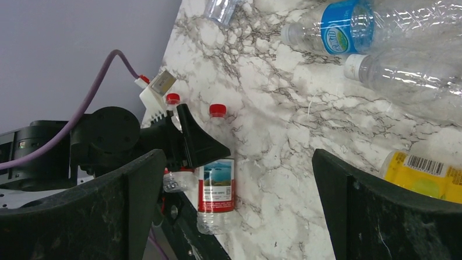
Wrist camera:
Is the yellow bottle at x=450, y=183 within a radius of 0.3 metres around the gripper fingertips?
Yes.

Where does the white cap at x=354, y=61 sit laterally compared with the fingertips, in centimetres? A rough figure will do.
Right 13 centimetres.

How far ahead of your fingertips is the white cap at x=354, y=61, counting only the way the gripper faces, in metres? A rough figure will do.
0.16 metres.

